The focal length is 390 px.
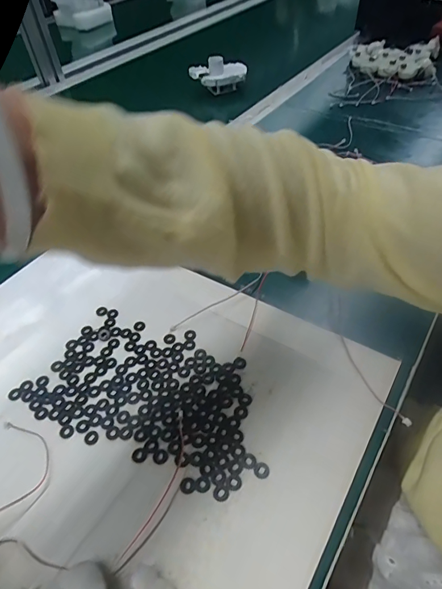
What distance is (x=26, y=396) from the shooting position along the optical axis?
0.32m

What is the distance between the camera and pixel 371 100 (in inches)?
24.55

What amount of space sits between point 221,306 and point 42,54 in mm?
711

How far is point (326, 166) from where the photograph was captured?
22.3 cm

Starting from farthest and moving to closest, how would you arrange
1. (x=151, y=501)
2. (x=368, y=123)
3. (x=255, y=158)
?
(x=368, y=123) > (x=151, y=501) > (x=255, y=158)

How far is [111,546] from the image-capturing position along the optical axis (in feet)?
0.80

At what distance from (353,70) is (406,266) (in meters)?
0.62

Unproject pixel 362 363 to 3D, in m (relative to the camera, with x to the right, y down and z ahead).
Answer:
(0.118, 0.057, 0.321)

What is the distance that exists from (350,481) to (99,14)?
1.26 metres

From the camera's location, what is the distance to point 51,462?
281mm

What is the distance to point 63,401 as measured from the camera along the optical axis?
31.4 centimetres

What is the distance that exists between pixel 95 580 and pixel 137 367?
15.0cm

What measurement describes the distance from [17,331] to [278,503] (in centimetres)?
27.4

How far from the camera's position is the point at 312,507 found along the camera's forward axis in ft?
0.82

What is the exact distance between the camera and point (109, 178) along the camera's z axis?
0.15m

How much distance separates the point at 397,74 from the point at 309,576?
0.73 meters

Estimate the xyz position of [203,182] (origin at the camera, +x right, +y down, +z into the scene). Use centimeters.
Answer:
(-0.8, -5.1, 17.6)

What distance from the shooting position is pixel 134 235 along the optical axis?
16.2 centimetres

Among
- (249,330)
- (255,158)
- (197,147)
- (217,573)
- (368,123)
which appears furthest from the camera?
(368,123)

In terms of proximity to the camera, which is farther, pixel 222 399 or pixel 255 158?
pixel 222 399

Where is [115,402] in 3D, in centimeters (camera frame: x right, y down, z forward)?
(-8.5, 8.6, 31.0)
